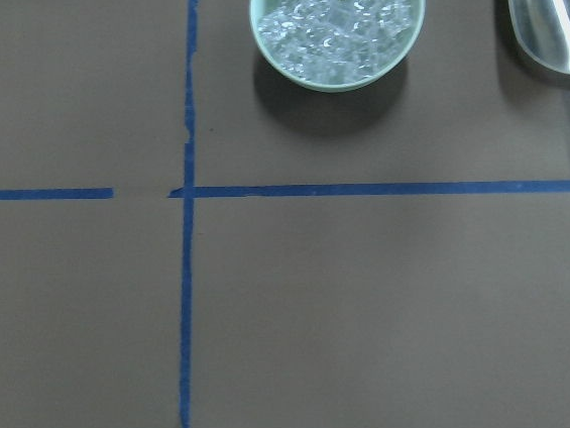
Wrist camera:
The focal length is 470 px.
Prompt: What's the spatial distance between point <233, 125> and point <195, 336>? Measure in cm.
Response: 19.1

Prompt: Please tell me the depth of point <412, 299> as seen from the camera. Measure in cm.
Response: 39.3

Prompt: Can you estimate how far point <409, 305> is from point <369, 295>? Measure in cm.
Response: 3.3

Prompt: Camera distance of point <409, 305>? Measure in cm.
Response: 39.3

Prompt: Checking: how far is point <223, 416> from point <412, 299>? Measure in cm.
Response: 18.9

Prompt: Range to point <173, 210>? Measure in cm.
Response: 42.1

